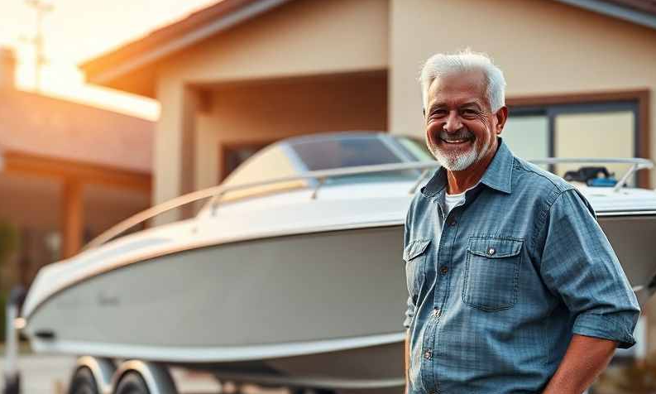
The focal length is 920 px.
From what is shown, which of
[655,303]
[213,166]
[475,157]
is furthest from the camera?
[213,166]

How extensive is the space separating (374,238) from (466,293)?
227 centimetres

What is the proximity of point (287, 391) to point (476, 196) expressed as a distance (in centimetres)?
751

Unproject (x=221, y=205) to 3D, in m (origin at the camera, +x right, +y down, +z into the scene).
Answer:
(-0.68, 0.06, 5.89)

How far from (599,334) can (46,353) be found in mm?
5647

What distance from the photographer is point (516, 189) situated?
2.34 metres

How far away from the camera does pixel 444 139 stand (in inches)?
98.5

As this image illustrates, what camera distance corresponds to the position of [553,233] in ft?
7.36

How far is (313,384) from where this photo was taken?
5.49 metres

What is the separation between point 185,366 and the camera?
6024 mm

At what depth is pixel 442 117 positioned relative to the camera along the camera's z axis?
2.51 m

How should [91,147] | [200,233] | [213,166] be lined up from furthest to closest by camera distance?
[91,147] > [213,166] > [200,233]

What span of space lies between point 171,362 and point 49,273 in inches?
66.8

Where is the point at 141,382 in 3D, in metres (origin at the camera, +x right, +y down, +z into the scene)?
(-1.18, 1.18, 5.84)

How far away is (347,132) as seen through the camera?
1101 cm

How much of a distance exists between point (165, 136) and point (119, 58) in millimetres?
1045

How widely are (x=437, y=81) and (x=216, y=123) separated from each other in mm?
9207

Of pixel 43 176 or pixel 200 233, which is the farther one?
pixel 43 176

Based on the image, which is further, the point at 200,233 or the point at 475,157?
the point at 200,233

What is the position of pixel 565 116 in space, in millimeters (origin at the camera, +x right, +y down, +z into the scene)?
(2086, -709, 8085)

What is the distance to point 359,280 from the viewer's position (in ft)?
15.6

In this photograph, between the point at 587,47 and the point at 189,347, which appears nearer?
the point at 189,347

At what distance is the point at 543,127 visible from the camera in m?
8.05
